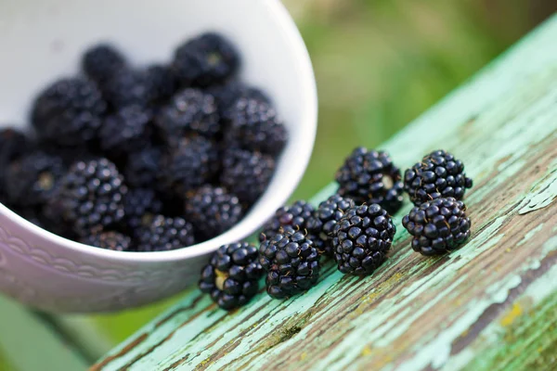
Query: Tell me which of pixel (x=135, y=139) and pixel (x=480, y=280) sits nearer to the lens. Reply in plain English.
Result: Looks like pixel (x=480, y=280).
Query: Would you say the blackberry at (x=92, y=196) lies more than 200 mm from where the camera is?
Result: Yep.
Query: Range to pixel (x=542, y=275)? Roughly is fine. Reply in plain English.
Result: Somewhere near 209 mm.
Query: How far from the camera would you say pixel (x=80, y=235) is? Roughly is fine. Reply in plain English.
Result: The depth is 282 mm.
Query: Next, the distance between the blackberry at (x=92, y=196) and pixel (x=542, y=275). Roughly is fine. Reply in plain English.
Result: Roughly 141 mm in a straight line.
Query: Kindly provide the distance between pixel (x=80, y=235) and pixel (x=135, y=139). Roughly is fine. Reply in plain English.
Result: About 41 mm, straight-line.
